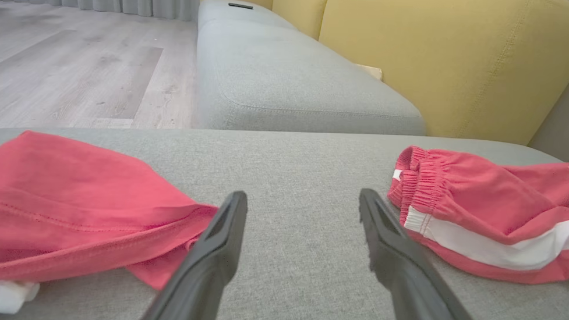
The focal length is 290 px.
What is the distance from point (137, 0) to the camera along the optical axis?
3.13 m

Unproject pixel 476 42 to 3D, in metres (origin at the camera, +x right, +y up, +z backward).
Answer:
(0.465, 0.287, -0.665)

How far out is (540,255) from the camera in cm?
20.7

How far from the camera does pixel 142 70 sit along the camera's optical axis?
1.67m

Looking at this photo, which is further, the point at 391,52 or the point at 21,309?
the point at 391,52

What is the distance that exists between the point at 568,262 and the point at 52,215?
0.40 metres

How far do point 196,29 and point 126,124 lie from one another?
7.283ft

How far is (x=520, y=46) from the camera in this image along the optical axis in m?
0.61

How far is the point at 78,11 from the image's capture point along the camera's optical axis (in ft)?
9.32

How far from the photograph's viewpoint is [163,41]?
7.734ft

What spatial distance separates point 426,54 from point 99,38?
2.23 metres

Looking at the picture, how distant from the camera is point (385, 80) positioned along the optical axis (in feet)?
3.29

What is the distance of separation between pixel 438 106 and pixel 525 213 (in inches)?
24.10

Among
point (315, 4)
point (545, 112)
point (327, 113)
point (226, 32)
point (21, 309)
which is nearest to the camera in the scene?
point (21, 309)

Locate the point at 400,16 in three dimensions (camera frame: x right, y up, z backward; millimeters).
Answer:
(389, 484, -946)

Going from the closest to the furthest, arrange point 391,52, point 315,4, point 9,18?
point 391,52 < point 315,4 < point 9,18

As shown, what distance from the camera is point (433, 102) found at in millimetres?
784

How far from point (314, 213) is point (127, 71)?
5.587 feet

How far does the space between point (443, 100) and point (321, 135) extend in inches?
19.65

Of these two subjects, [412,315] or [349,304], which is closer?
[412,315]

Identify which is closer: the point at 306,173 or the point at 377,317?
the point at 377,317

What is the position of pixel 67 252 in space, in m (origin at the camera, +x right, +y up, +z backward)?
(-0.115, -0.049, -0.151)

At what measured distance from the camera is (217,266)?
7.5 cm
